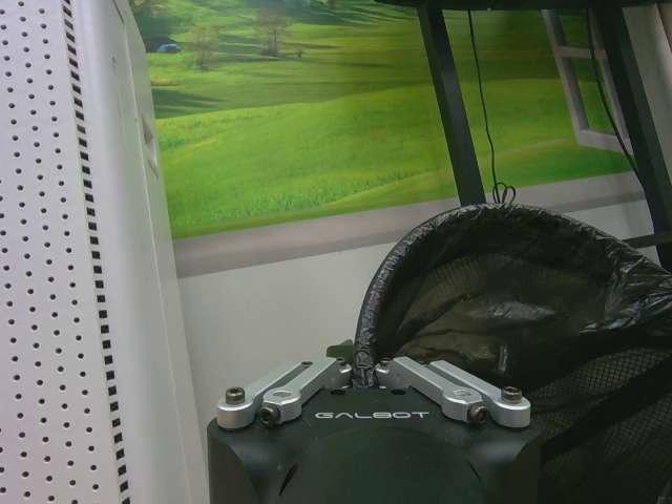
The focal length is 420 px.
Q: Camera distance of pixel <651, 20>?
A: 103.8 cm
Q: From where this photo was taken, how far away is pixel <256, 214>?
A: 90.9 cm
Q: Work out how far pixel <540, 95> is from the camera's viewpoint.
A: 109.4 cm
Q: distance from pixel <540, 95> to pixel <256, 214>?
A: 81.3 cm
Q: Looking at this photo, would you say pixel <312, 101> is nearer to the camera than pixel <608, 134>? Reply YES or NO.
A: YES
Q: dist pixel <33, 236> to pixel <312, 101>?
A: 72.9 cm
